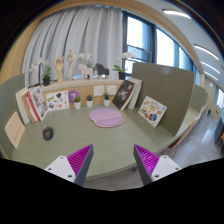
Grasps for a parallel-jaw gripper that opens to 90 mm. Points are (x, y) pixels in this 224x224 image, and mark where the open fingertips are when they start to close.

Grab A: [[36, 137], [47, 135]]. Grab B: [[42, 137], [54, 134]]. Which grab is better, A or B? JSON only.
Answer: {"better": "B", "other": "finger_hits_object"}

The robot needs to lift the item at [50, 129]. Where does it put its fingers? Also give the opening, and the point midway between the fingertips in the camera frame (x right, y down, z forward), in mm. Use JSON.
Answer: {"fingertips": [[42, 134], [54, 132]], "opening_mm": 87, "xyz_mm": [-364, 125, 387]}

